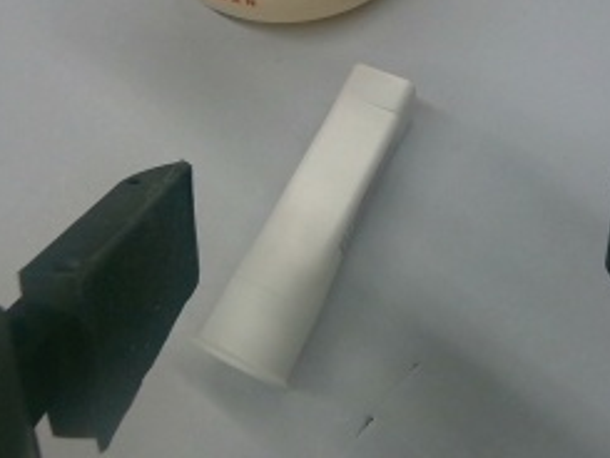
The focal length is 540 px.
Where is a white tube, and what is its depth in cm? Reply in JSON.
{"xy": [262, 317], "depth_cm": 12.5}
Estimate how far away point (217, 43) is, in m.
0.188
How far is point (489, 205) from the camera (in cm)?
15.6
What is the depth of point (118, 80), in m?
0.184
